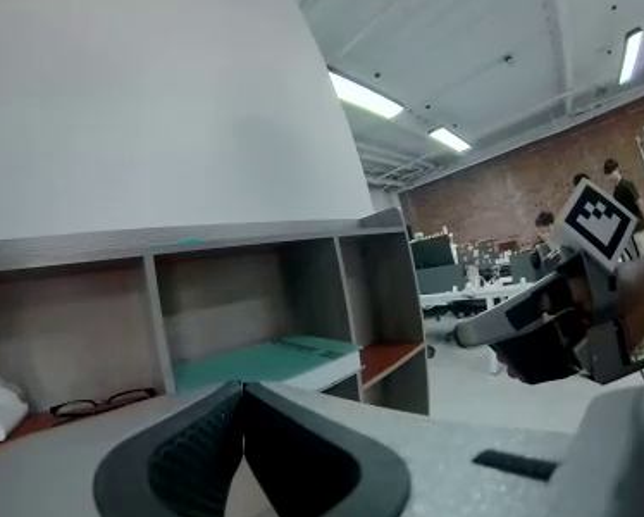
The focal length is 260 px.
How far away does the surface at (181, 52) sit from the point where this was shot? 439 mm
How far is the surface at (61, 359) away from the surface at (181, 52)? 667 mm
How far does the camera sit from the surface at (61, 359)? 231 mm
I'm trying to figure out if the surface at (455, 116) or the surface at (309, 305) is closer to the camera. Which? the surface at (309, 305)
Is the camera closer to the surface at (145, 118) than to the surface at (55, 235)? no
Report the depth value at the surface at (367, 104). 2018 mm
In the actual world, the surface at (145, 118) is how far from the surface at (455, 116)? 4133 mm
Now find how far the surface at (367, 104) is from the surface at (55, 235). 2285 mm
